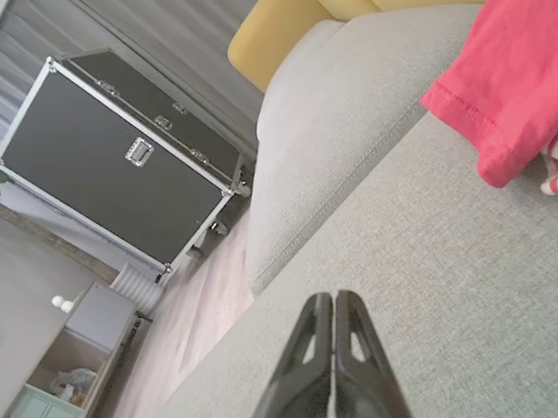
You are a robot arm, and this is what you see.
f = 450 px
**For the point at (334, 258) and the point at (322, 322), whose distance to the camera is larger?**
The point at (334, 258)

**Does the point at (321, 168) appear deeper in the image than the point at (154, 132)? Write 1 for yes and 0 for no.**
0

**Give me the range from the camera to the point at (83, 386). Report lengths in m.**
2.62 m

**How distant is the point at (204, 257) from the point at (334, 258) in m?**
2.73 m

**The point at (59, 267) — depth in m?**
3.50 m

